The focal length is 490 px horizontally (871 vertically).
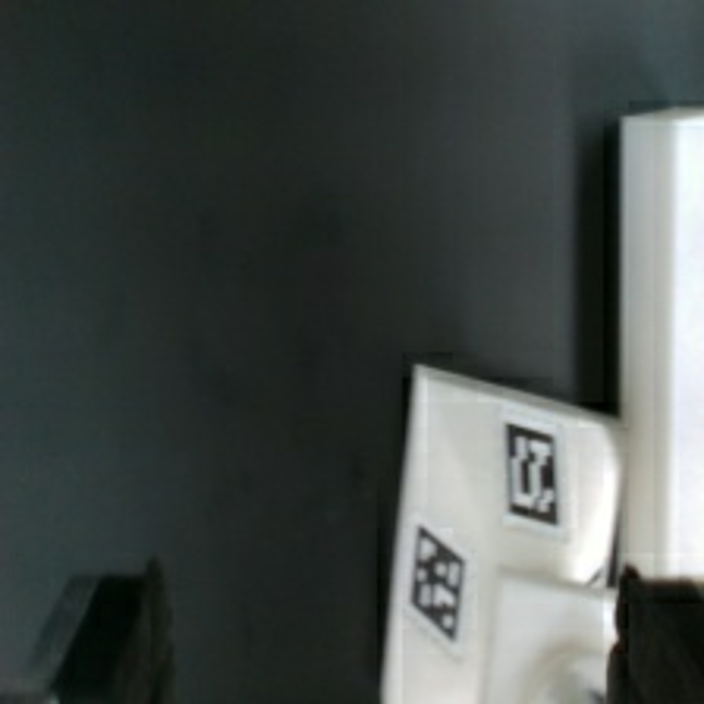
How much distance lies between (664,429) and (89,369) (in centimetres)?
21.2

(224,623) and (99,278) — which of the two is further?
(224,623)

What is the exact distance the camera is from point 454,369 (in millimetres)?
200

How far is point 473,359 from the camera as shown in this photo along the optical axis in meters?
0.200

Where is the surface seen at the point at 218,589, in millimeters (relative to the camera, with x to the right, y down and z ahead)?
(-57, 56, 206)

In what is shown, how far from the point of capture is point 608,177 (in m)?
0.194

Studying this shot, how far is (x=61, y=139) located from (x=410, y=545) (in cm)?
15.6

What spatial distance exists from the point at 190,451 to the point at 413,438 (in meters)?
0.088

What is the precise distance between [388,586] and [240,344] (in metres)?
0.084

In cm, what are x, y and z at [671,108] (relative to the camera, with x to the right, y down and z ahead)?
(12.1, -5.2, 19.1)

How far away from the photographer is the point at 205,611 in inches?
8.13

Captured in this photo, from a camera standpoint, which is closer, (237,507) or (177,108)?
(177,108)

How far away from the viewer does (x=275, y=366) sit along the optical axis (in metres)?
0.194

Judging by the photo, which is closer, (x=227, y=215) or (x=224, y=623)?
(x=227, y=215)

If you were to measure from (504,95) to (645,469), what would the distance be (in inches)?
3.78

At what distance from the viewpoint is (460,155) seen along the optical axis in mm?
188

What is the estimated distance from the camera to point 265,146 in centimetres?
18.2

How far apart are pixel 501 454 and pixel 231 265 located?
4.36 inches

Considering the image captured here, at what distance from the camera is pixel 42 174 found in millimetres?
178

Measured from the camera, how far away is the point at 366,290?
193 mm

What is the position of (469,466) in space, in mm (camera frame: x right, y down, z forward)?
(44, 26, 192)
